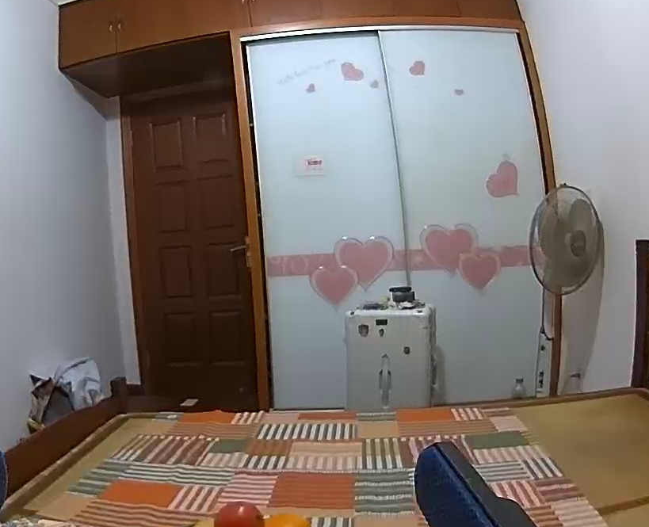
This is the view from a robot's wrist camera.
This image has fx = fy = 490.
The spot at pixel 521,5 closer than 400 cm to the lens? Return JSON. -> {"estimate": true}
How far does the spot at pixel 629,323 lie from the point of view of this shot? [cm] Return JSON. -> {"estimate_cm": 166.3}
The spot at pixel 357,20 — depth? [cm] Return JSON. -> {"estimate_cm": 234.0}
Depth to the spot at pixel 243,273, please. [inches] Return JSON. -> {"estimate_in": 117.1}
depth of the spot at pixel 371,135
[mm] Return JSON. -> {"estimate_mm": 2379}
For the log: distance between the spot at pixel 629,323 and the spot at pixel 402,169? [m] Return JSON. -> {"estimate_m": 1.273}
